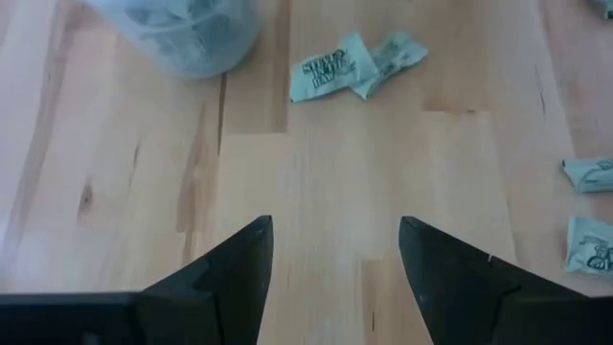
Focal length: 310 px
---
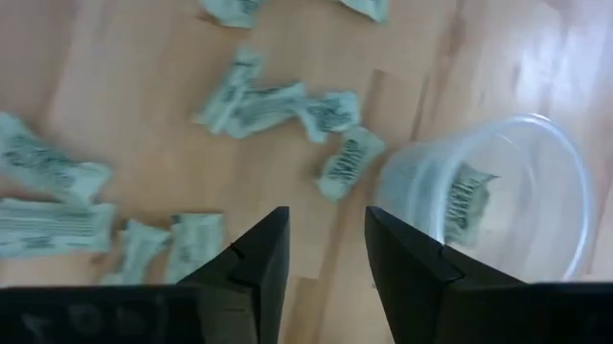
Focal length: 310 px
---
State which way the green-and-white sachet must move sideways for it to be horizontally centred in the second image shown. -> right
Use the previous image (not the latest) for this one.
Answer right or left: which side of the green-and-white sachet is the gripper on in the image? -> left
